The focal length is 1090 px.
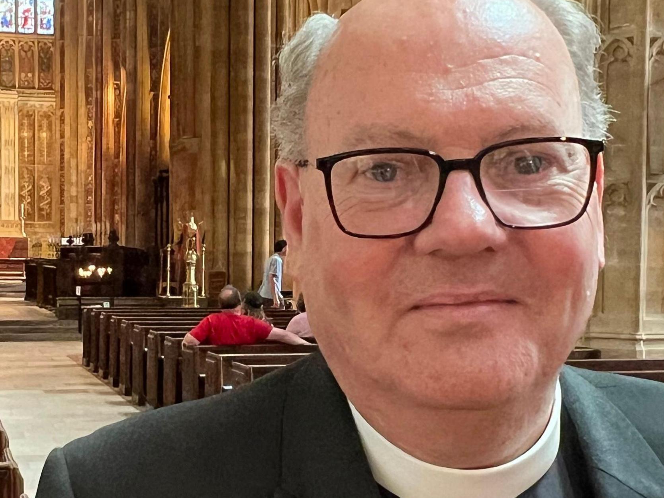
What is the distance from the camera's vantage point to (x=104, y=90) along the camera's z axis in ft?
98.0

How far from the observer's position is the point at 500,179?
951mm

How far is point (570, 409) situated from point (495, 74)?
13.6 inches

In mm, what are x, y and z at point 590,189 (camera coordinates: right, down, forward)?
(229, -52, 990)

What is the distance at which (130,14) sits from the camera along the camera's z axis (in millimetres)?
26367

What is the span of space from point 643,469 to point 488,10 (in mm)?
446

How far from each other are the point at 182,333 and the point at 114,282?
10.0 m

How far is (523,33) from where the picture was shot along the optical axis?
0.98 m

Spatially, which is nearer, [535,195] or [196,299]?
[535,195]

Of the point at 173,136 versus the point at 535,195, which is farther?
the point at 173,136

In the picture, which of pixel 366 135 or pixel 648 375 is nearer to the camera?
pixel 366 135

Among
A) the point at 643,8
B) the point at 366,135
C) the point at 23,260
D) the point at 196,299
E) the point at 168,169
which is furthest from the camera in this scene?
the point at 23,260

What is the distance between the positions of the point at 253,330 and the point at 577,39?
7.04 m

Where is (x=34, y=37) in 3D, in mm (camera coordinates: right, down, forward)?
(-8965, -6360, 32588)

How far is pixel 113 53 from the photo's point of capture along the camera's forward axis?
2839 centimetres

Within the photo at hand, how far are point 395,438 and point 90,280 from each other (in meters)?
18.5

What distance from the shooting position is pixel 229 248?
16732 millimetres

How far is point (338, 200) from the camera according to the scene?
37.7 inches

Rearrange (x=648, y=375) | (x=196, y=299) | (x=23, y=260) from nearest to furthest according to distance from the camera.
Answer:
(x=648, y=375) → (x=196, y=299) → (x=23, y=260)

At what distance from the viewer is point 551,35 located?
39.8 inches

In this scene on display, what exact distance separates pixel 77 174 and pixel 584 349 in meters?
25.8

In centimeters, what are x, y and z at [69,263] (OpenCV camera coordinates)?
(-469, 26, 1914)

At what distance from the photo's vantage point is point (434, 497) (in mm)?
961
